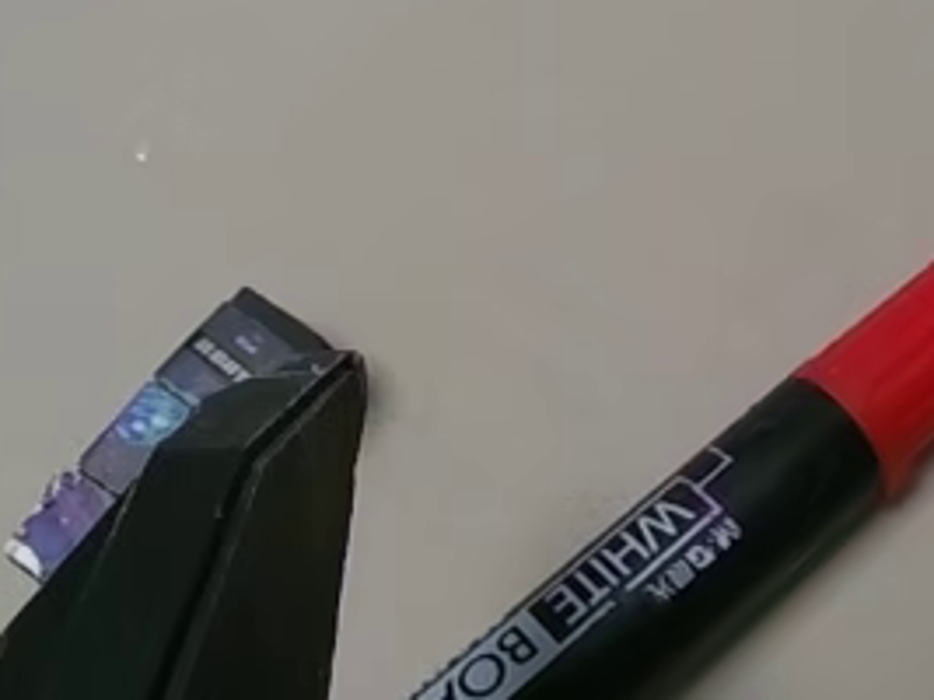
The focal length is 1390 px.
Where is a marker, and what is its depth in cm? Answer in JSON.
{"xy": [834, 442], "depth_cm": 16.3}
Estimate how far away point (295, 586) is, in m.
0.10
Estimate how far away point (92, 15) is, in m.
0.20
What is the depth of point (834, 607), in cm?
16.6
